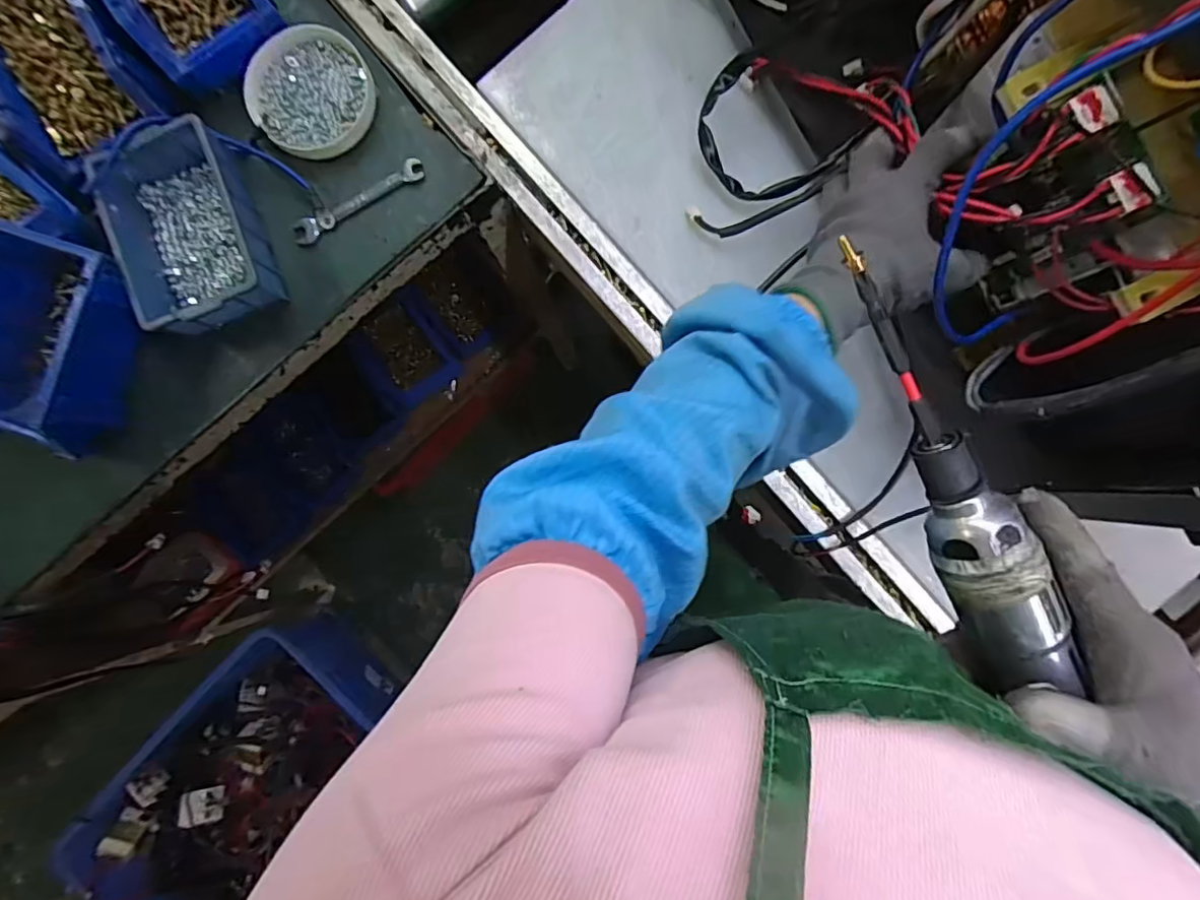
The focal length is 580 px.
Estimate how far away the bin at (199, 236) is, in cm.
48.1
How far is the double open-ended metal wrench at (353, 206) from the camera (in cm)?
49.3
